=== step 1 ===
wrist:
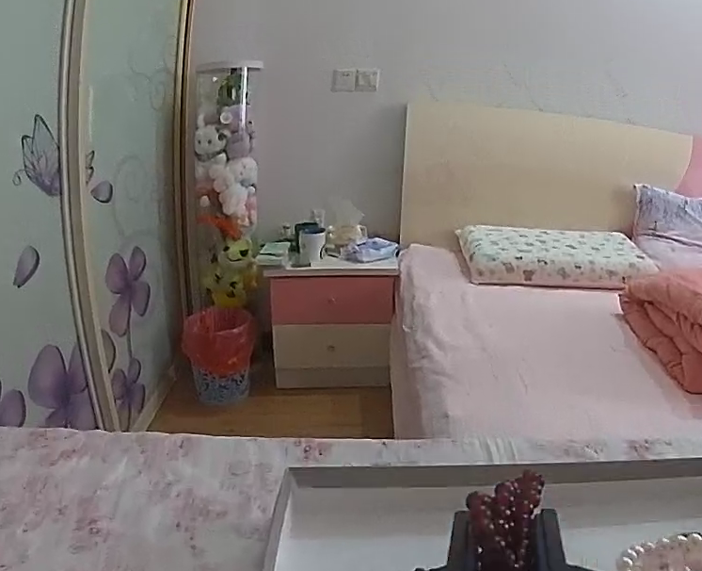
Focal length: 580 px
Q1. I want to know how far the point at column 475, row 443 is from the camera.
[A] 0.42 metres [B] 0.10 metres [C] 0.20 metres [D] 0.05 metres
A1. [A] 0.42 metres

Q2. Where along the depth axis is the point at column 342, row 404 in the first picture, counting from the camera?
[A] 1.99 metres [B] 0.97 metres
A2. [A] 1.99 metres

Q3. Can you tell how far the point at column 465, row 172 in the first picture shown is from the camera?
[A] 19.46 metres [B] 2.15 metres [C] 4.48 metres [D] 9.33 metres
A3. [B] 2.15 metres

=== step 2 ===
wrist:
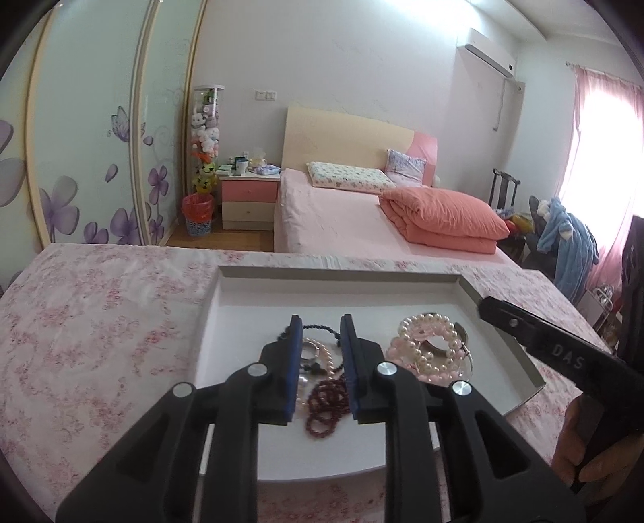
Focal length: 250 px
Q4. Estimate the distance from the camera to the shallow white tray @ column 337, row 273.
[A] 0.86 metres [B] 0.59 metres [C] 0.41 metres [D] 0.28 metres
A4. [D] 0.28 metres

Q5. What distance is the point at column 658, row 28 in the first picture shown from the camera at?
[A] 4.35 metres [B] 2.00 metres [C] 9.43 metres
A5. [B] 2.00 metres

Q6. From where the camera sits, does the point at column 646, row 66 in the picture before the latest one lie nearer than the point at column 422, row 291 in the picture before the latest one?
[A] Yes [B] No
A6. [B] No

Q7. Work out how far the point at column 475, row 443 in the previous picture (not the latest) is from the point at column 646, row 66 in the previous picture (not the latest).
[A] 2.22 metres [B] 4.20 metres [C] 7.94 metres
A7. [A] 2.22 metres

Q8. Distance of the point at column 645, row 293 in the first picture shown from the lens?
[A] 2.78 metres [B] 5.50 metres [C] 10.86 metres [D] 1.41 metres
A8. [D] 1.41 metres

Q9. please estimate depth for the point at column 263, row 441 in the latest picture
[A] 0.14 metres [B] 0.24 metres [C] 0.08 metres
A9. [A] 0.14 metres

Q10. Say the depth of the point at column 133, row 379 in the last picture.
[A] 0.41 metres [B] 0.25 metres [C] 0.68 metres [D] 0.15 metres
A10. [D] 0.15 metres

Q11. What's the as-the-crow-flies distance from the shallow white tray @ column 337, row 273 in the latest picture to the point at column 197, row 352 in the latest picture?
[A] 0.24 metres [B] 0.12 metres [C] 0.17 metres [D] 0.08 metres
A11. [C] 0.17 metres

